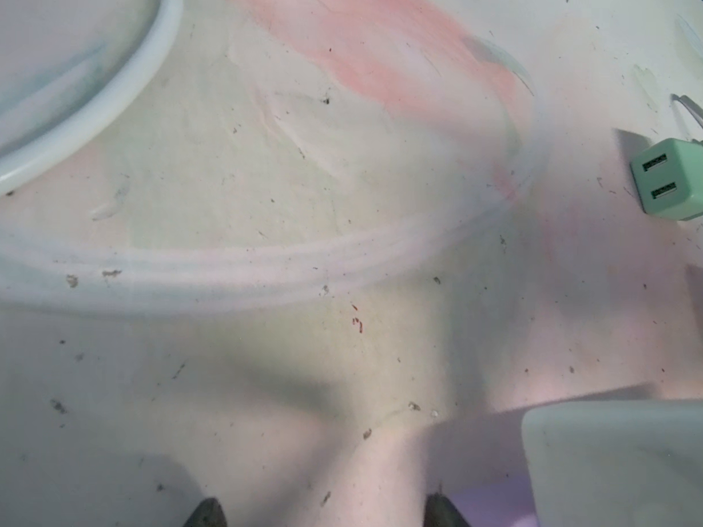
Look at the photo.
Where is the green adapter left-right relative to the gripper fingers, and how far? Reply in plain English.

It's 0.212 metres to the right.

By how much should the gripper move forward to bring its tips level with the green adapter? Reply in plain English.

0.171 metres along the approach axis.

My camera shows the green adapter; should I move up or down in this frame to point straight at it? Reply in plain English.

Up, in the camera frame.

